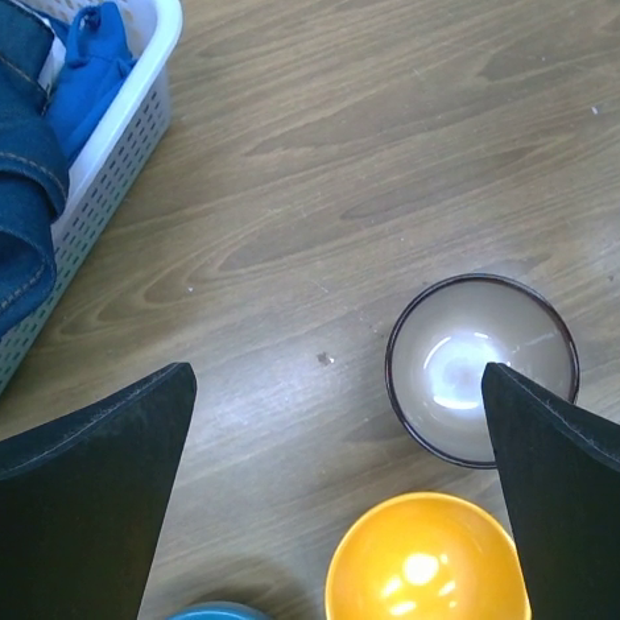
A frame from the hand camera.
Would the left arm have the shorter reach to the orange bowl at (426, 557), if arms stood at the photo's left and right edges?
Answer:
no
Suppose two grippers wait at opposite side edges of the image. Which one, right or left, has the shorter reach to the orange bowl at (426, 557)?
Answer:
right
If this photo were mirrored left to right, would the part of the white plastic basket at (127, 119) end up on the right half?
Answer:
yes
